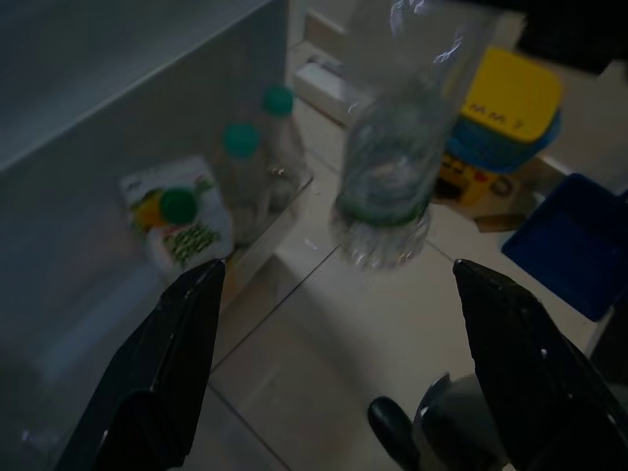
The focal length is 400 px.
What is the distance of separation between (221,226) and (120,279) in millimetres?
98

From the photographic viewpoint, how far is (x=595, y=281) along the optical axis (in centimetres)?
87.3

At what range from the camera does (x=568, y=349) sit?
7.4cm

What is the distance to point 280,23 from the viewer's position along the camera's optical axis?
1.087 ft

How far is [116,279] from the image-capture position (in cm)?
33.4

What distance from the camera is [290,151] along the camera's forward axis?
0.421m

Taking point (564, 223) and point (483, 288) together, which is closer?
point (483, 288)

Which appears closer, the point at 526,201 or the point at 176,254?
the point at 176,254

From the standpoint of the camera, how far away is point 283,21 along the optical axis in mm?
334

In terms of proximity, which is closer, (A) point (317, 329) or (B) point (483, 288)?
(B) point (483, 288)

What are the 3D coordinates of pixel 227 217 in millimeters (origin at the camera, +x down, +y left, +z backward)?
(-12, 71, -329)

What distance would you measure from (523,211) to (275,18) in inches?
34.03

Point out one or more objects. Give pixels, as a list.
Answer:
- clear water bottle [392, 167]

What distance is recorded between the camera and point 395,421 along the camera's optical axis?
2.364ft

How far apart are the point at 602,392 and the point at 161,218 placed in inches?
11.06

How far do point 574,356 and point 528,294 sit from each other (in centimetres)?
1.8

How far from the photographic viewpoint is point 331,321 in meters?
0.829

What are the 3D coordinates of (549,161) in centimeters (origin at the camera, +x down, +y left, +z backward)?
(-16.6, -55.3, -94.4)
